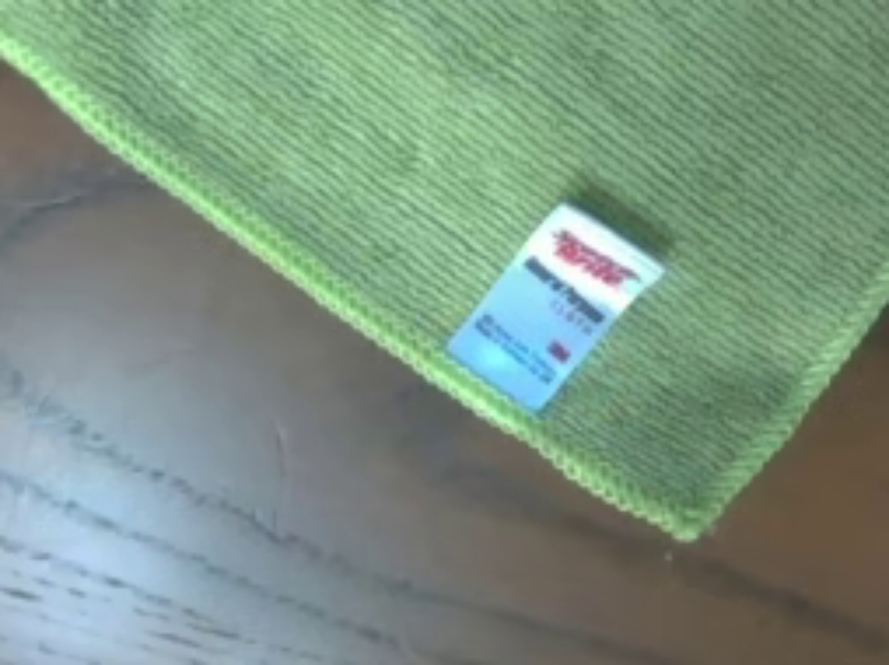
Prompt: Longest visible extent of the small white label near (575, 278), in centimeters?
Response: ~3.4 centimeters

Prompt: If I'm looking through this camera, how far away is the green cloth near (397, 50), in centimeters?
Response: ~19.9 centimeters

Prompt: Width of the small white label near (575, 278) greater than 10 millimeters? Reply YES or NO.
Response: YES

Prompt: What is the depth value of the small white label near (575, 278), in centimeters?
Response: ~20.4 centimeters

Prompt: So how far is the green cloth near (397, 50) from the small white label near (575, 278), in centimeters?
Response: ~5.1 centimeters

